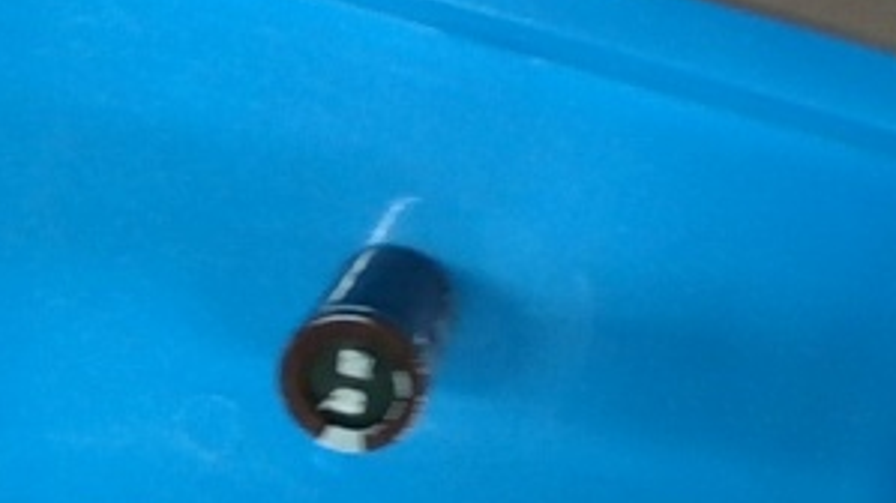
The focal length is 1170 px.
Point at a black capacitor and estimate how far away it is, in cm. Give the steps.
Pixel: (355, 375)
Endpoints: (303, 326), (431, 368)
Apparent size = √((431 - 303)² + (368 - 326)²) = 135 px
Actual size ≈ 2.6 cm
Depth = focal length × actual size / apparent size = 1170 × 2.6 / 135 = 22.5 cm
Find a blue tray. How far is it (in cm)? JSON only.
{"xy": [7, 109], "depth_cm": 25.9}
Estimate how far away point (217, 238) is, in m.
0.27
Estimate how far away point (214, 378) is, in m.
0.27
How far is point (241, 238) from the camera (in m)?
0.27
